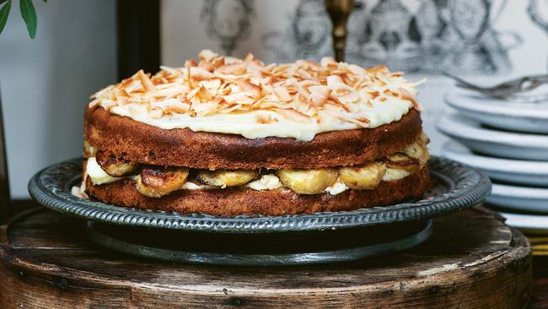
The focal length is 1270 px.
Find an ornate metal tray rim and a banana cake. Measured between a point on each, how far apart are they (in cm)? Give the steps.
Ornate metal tray rim: at (427, 207), depth ≈ 80.7 cm
Banana cake: at (255, 138), depth ≈ 80.5 cm
Difference in the image plane ≈ 11.7 cm
Depth difference = 80.7 − 80.5 = 0.2 cm
Distance = √(difference in the image plane² + depth difference²) = √(11.7² + 0.2²) = 11.7 cm
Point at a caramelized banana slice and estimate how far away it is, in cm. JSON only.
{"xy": [227, 177], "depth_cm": 81.4}
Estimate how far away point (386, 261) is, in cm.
82.6
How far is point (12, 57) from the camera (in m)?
1.130
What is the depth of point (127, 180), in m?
0.846
